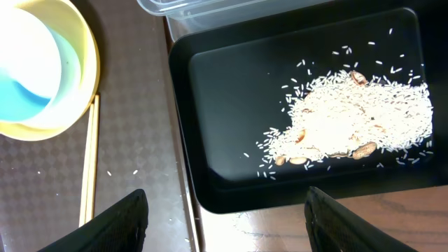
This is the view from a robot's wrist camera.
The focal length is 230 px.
Query: In this picture, the black tray near (234, 61) is left of the gripper or right?
Result: right
Query: What's the approach distance from the fingertips to the black tray near (234, 61)?
Result: 0.193 m
Query: Which one, up or down in the camera frame, makes the tool point straight at the black tray near (234, 61)?
Result: up
